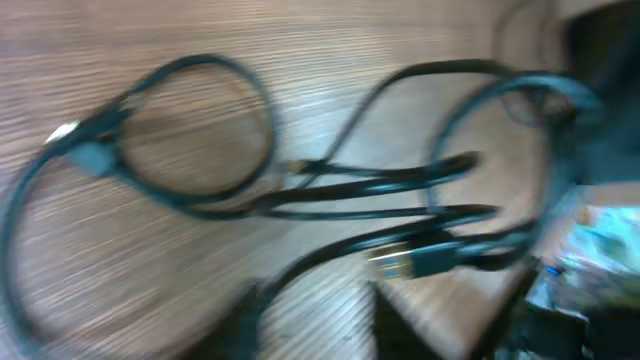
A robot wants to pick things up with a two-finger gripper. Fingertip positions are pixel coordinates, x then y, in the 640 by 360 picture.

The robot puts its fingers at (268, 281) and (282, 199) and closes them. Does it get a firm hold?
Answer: No

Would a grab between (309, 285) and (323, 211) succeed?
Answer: Yes

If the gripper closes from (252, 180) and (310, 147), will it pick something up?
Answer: No

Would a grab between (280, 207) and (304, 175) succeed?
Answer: Yes

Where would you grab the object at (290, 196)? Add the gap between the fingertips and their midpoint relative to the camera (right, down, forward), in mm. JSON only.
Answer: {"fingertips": [[281, 179], [290, 219]], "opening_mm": 30, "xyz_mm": [-25, 13, 231]}

